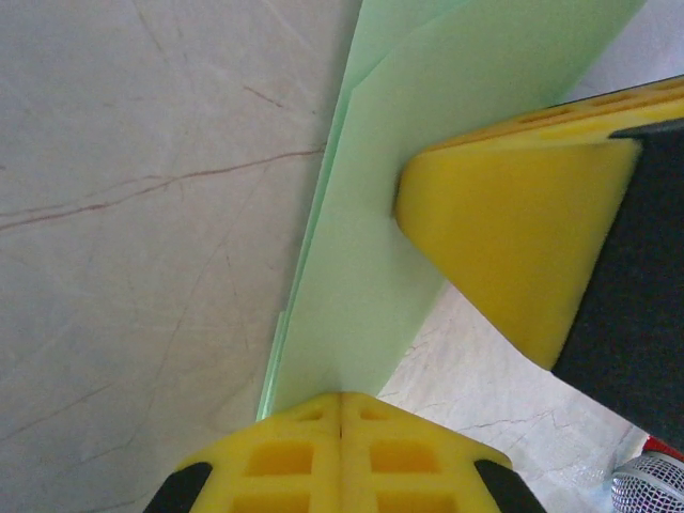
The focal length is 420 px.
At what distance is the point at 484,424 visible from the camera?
141 millimetres

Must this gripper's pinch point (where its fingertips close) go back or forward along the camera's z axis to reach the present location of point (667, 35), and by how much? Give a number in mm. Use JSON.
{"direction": "forward", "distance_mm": 39}

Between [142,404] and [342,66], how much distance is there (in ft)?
0.210

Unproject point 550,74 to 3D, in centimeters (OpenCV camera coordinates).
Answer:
(5.2, -4.4, 10.0)

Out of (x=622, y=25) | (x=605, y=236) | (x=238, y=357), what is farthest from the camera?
(x=622, y=25)

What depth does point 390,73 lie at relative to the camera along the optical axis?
74 mm

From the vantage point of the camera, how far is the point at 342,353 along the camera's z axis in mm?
89

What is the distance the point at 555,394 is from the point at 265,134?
164 mm

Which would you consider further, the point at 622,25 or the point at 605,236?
the point at 622,25

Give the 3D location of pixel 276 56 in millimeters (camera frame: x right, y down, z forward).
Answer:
(-9, -30, 62)

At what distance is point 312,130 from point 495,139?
0.101 feet

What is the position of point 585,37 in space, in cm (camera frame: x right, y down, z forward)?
(6.3, -5.5, 10.4)

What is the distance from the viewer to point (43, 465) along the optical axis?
0.061m

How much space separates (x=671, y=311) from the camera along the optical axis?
5.3 centimetres

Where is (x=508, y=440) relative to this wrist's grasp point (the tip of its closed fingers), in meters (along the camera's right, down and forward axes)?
(0.064, 0.034, 0.064)

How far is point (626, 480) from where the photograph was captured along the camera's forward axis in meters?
0.254

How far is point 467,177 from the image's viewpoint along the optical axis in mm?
68

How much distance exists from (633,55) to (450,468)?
0.131 meters

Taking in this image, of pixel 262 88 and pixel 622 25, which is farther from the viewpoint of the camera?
pixel 622 25

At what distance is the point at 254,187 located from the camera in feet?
0.219

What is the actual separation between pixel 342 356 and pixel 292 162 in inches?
1.68

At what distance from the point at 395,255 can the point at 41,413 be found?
0.218 ft

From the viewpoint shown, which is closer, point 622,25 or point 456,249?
point 456,249

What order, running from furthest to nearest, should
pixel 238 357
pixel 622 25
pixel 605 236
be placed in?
1. pixel 622 25
2. pixel 238 357
3. pixel 605 236

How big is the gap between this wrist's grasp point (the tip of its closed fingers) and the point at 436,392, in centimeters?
3.6

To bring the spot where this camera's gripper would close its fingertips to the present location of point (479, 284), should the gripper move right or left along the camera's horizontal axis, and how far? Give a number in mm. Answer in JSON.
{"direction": "right", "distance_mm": 23}

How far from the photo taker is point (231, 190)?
0.212 feet
